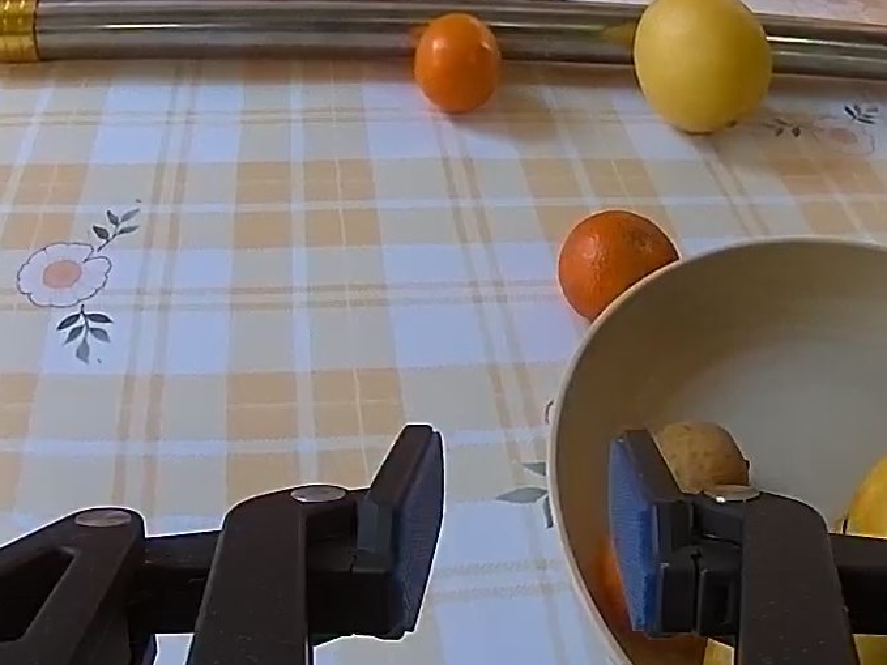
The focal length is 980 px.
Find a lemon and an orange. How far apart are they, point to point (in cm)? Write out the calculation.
Lemon: at (702, 51), depth ≈ 37.3 cm
Orange: at (455, 51), depth ≈ 37.5 cm
Gap across the image ≈ 9.6 cm
Depth gap = 37.5 - 37.3 = 0.2 cm
Straight-line distance = √(gap across the image² + depth gap²) = √(9.6² + 0.2²) = 9.6 cm
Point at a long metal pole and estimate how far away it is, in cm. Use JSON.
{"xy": [4, 28], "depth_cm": 36.7}
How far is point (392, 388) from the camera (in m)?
0.273
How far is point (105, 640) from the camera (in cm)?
7.5
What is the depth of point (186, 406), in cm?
25.6
